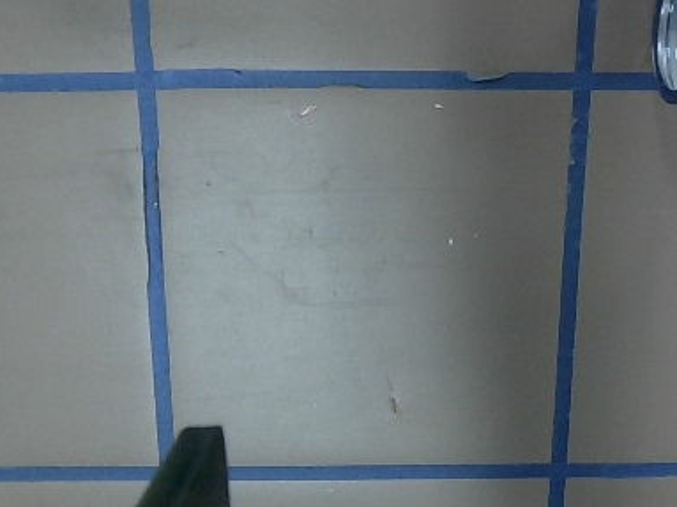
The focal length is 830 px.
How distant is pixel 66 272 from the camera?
489mm

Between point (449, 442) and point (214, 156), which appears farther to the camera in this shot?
point (449, 442)

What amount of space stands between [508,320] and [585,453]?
0.100m

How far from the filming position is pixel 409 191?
1.526ft

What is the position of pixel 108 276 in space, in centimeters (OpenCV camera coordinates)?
(-13.1, 1.3, 48.8)

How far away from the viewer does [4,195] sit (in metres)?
0.479

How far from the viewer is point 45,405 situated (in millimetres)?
511

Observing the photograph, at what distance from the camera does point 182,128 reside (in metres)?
0.464

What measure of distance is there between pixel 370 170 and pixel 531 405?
173 millimetres

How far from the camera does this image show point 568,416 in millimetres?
494

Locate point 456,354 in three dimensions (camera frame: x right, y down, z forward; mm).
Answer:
(70, 60, 488)

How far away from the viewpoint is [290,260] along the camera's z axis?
479 mm

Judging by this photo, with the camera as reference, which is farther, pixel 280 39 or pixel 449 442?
pixel 449 442

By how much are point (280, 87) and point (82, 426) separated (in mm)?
236

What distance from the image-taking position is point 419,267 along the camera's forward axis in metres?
0.476

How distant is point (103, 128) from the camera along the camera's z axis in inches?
18.36

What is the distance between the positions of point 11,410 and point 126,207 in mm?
145

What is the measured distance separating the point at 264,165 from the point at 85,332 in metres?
0.146

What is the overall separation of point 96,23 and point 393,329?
0.235 meters

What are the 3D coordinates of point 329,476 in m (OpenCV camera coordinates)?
(-0.005, 0.137, 0.514)
